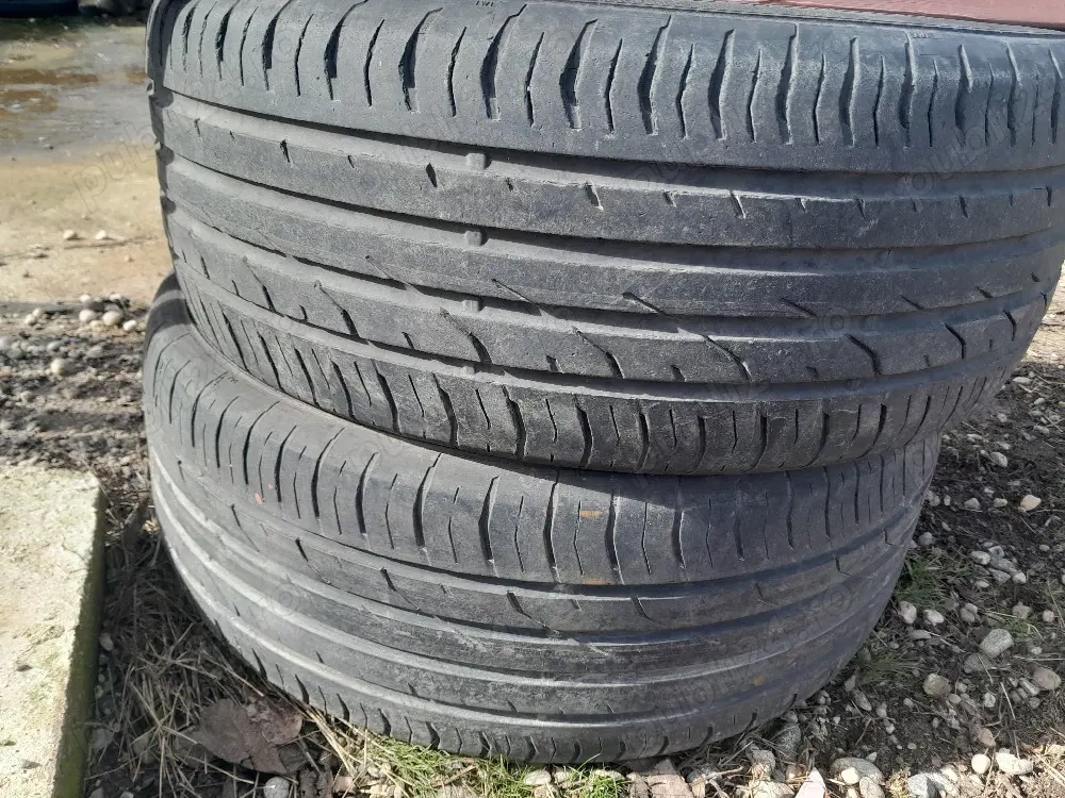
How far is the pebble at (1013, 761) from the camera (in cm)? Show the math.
Opposite edges: (994, 755), (1032, 771)
True size ~ 2.7 cm
Size in pixels = sqrt((1032 - 994)**2 + (771 - 755)**2) = 41 px
Focal length ~ 830 px
Depth = focal length * true size / size in pixels = 830 * 2.7 / 41 = 54.7 cm
